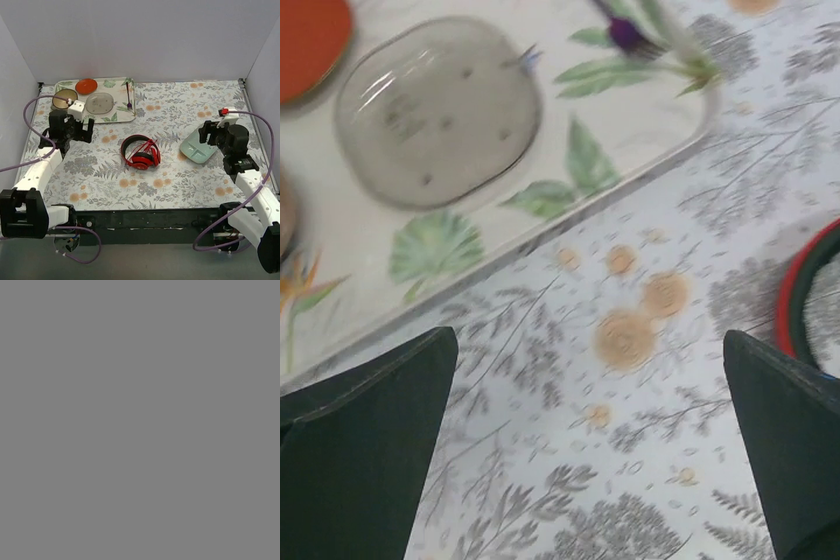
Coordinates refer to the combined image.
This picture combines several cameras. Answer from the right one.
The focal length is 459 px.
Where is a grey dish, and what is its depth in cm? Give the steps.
Location: (440, 111)
Edges: (351, 164), (523, 60)
Span in the image = √((523 - 351)² + (164 - 60)²) = 201 px
True span ≈ 15.0 cm
Distance = focal length · true span / span in the image = 459 · 15.0 / 201 = 34.3 cm
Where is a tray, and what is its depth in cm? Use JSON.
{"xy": [580, 129], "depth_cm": 33.4}
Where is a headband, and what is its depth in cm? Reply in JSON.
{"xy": [812, 268], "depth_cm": 26.9}
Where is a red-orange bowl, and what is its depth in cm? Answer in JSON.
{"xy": [281, 40], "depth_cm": 35.8}
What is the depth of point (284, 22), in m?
0.361
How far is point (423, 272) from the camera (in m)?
0.322
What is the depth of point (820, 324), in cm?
29.8
